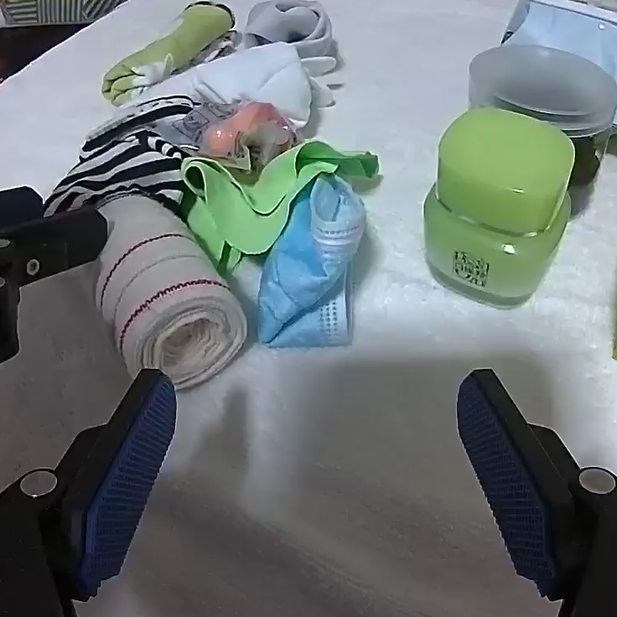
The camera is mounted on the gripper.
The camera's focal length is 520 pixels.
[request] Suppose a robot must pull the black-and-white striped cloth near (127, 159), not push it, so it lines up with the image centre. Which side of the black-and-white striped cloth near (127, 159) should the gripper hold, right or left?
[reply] Right
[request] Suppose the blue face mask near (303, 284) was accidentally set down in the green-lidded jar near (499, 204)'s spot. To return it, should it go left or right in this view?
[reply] Left
